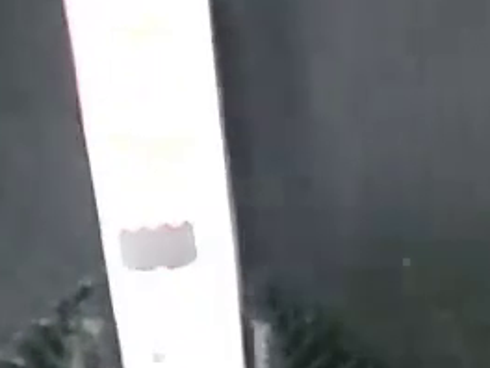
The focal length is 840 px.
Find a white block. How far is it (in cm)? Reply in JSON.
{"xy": [136, 10], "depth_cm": 11.5}
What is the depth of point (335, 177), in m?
0.134
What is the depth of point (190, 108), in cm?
12.0
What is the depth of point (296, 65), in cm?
12.9
